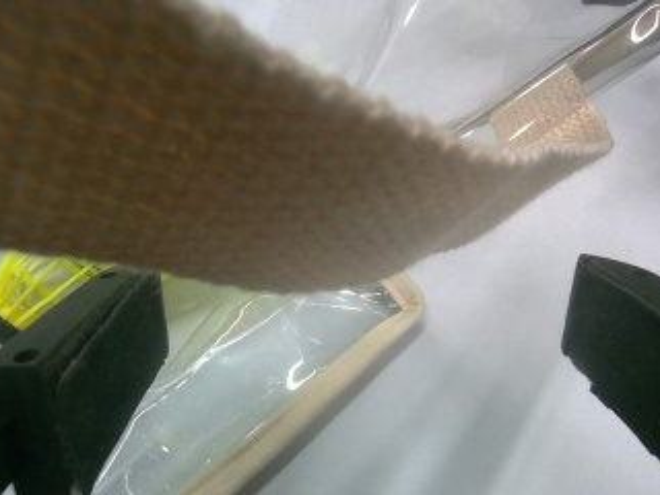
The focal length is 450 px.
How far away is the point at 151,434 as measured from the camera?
0.140m

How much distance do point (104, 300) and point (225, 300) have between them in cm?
10.6

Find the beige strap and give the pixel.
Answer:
(192, 155)

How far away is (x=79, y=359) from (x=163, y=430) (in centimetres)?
9.3

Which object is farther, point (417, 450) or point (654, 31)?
point (417, 450)

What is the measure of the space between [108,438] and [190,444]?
78 mm

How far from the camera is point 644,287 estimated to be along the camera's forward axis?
72mm

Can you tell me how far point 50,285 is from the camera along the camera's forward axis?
0.464ft

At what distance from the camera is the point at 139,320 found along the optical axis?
0.263 ft

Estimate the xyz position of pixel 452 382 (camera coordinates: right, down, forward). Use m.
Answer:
(0.047, 0.051, 0.171)

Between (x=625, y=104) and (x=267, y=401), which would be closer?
(x=267, y=401)

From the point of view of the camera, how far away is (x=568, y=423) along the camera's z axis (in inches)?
6.52

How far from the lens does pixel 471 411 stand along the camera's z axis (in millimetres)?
164

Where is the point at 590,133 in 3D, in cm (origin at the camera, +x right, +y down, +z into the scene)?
(6.8, -3.0, 11.7)

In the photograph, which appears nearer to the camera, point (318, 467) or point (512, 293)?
point (318, 467)

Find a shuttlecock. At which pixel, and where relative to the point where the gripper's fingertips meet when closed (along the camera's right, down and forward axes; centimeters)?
(38, 283), offset (-10.1, 0.4, 2.8)

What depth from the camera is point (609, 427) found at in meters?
0.167

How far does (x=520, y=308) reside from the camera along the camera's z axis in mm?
200

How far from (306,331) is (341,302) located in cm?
2.0
